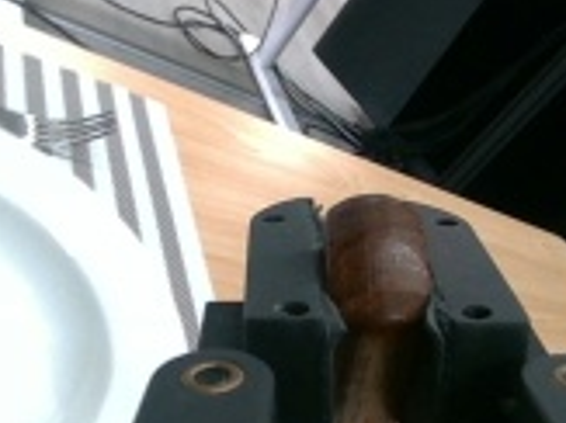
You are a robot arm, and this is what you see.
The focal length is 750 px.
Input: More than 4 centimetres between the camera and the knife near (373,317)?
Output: yes
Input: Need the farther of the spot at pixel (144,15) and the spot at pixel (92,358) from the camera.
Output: the spot at pixel (144,15)
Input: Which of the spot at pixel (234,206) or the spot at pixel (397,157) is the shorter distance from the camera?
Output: the spot at pixel (234,206)
